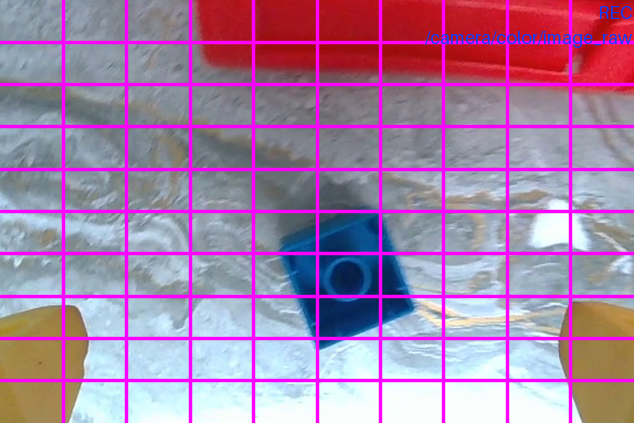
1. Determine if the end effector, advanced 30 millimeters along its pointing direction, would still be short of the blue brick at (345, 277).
Yes.
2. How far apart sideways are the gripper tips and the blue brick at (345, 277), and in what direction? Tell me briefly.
Measured left/right from the fingertips, the blue brick at (345, 277) sits 8 millimeters right.
